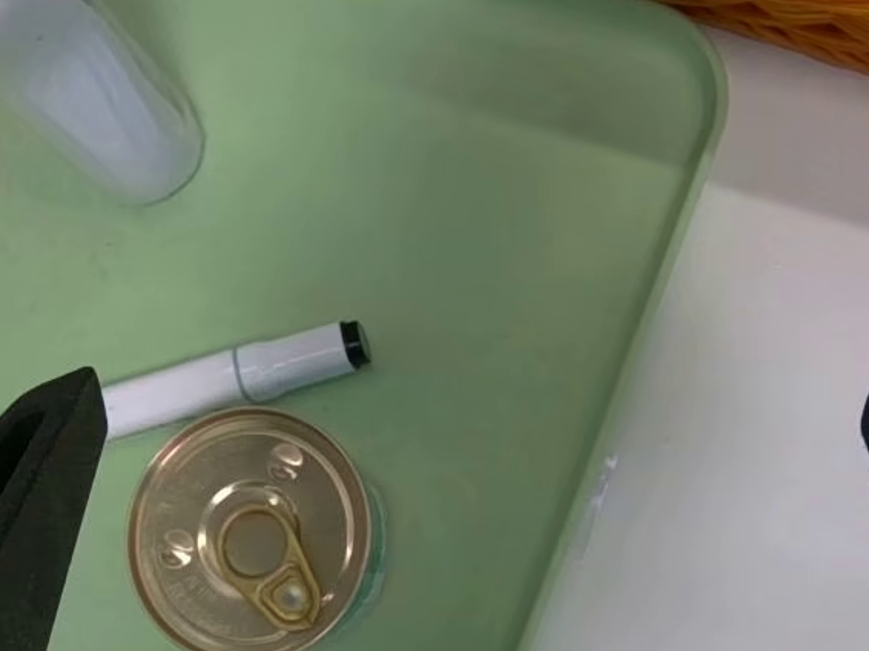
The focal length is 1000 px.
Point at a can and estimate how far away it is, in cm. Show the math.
Position in the image: (247, 536)
Edges: (126, 535), (373, 535)
Span in pixels = 373 - 126 = 247 px
Actual span: about 6.7 cm
Depth = focal length * actual span / span in pixels = 1000 * 6.7 / 247 = 27.1 cm
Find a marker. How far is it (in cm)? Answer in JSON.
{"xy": [172, 396], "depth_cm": 29.0}
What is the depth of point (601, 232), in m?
0.29
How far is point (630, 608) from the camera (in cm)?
27.1
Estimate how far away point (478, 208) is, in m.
0.30
